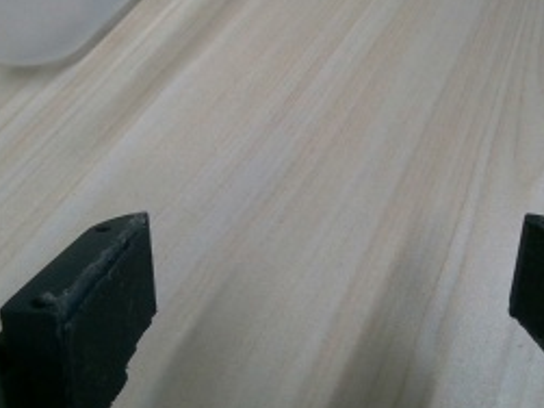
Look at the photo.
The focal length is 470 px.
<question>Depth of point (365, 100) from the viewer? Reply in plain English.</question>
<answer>It's roughly 6.6 inches from the lens.</answer>
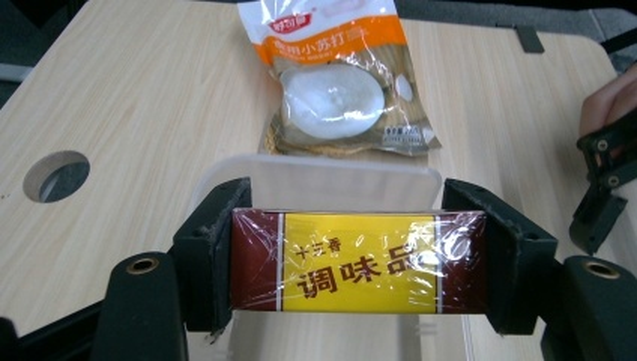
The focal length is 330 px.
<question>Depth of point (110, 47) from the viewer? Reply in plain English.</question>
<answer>It's roughly 13.6 inches from the lens.</answer>
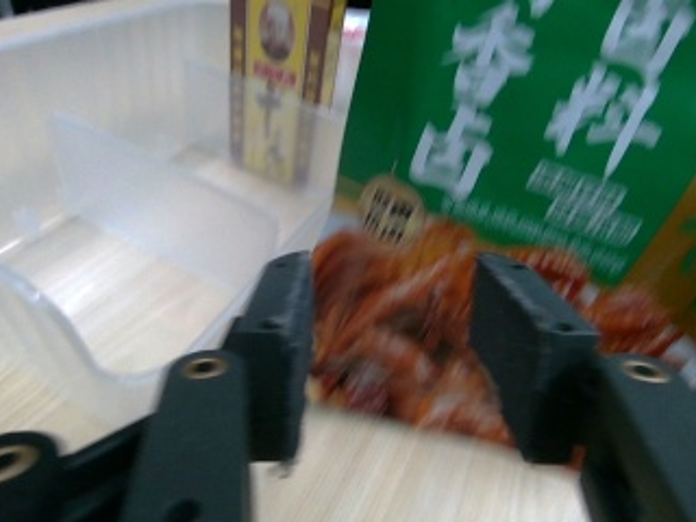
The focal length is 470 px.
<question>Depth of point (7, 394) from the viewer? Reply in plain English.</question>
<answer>It's roughly 7.4 inches from the lens.</answer>
